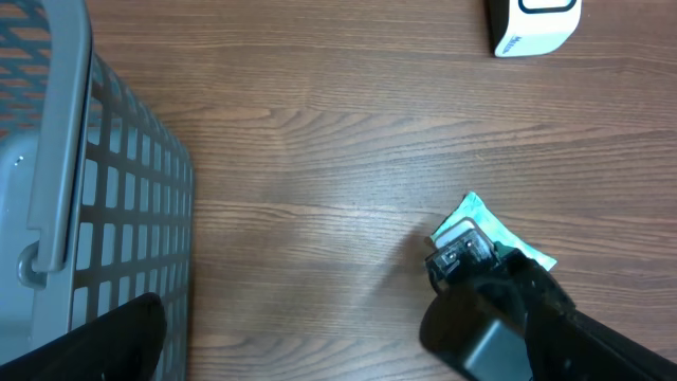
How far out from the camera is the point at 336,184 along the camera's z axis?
43.8 centimetres

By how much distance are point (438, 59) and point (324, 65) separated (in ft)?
0.51

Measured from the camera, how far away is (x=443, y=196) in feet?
1.45

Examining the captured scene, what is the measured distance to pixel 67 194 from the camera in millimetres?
160

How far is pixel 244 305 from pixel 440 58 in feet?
1.34

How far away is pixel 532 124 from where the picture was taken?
45.8 cm

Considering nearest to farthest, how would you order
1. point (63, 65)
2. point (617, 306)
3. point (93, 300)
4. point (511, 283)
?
point (63, 65)
point (93, 300)
point (511, 283)
point (617, 306)

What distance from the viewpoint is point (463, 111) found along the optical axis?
45.7cm

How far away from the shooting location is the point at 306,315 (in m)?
0.42

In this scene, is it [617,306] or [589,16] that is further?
[589,16]

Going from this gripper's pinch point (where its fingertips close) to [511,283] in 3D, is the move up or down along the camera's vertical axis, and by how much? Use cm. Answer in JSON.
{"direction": "down", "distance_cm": 4.6}

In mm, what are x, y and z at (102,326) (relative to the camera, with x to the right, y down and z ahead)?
(-52, 30, 74)

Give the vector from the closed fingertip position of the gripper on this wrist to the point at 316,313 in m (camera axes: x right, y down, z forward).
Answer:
(-0.028, 0.115, 0.323)

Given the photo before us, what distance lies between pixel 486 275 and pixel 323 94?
0.29 meters

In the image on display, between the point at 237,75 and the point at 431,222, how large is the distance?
0.32 meters

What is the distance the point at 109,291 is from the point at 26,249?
26.6cm

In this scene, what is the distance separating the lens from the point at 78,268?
0.20 metres

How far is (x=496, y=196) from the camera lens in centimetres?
44.4

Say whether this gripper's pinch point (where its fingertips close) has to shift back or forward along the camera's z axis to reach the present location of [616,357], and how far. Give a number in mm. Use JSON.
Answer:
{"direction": "back", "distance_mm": 34}

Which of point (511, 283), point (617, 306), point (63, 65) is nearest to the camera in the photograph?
point (63, 65)

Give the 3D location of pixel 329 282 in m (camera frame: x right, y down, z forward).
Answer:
(-0.014, 0.112, 0.423)

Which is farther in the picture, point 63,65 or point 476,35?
point 476,35

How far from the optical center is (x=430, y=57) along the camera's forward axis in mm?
464

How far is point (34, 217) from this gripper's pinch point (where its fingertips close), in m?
0.16

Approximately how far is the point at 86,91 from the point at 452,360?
25.2cm

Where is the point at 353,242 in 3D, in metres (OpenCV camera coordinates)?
(0.016, 0.064, 0.430)

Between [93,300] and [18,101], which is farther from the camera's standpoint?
[18,101]
